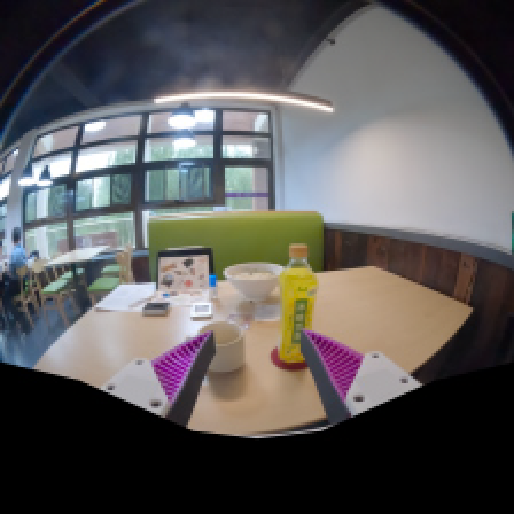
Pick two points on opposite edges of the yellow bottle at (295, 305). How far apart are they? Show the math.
Actual size ≈ 5.1 cm
Opposite edges: (282, 304), (314, 308)
Size in the image = √((314 − 282)² + (308 − 304)²) = 32 px
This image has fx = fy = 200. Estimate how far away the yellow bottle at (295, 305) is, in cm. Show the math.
Distance from the camera = focal length × actual size ÷ size in the image = 200 × 5.1 ÷ 32 = 31.9 cm
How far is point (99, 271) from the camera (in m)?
1.954
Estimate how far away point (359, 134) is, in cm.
115.5
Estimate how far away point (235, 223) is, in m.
1.445
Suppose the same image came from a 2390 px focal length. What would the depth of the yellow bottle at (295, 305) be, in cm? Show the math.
Distance from the camera = focal length × actual size ÷ size in the image = 2390 × 5.1 ÷ 32 = 380.9 cm
